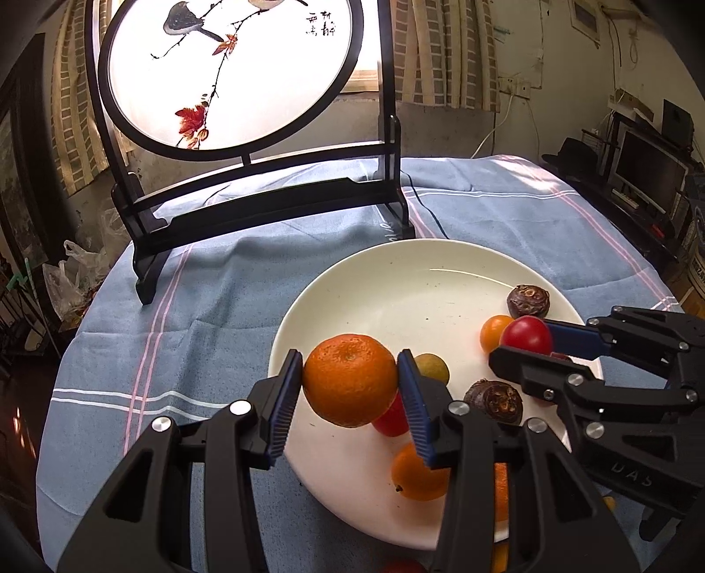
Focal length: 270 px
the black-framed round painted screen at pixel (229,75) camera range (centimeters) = 19.7
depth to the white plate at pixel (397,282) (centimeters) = 24.9
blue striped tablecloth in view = yep
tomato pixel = (525,334)
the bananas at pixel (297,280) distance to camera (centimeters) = not in this picture
